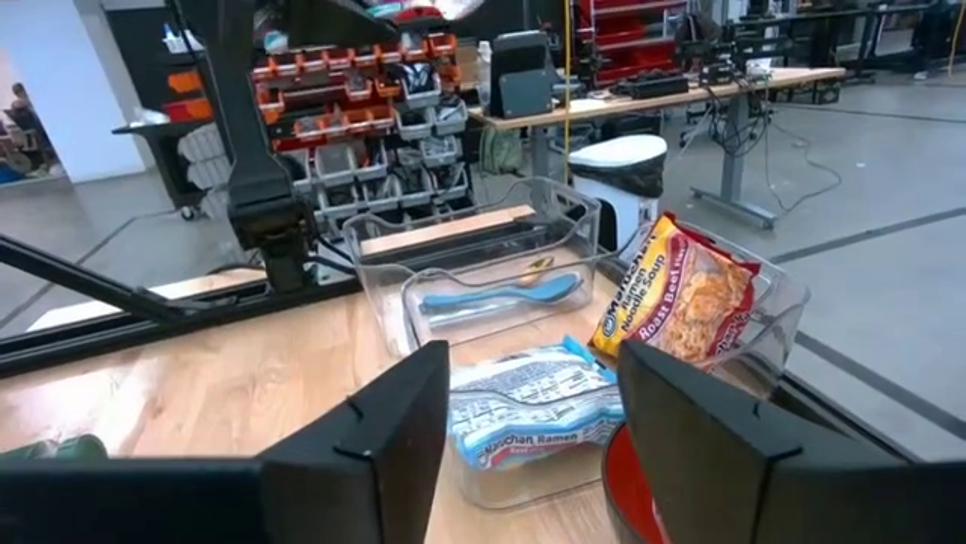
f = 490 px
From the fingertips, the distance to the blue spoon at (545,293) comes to 42 centimeters.
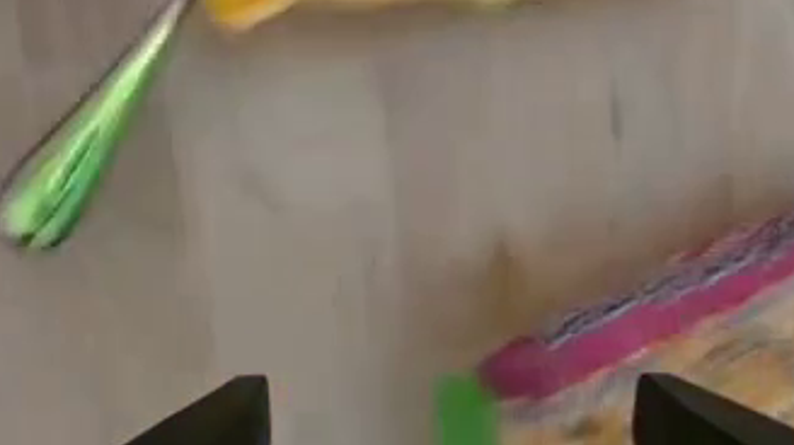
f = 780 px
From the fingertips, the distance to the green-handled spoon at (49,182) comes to 9 centimeters.
